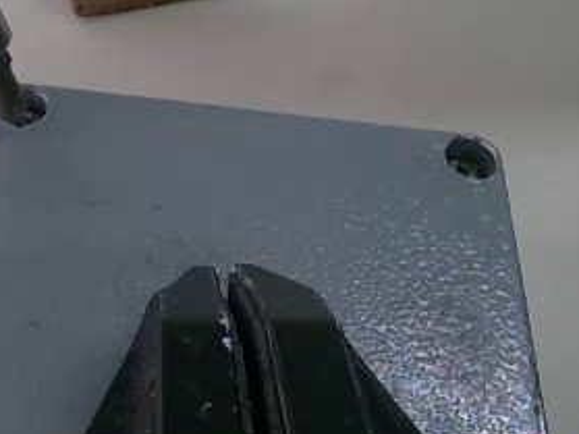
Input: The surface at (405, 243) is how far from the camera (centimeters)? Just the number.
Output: 11.6
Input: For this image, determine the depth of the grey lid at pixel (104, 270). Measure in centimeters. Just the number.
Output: 10.3
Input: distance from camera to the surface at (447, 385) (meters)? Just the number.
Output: 0.105
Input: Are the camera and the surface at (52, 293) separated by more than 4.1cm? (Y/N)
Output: Y
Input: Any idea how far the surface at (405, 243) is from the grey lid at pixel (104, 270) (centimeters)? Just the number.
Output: 4.1
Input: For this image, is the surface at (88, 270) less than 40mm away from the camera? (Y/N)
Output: N
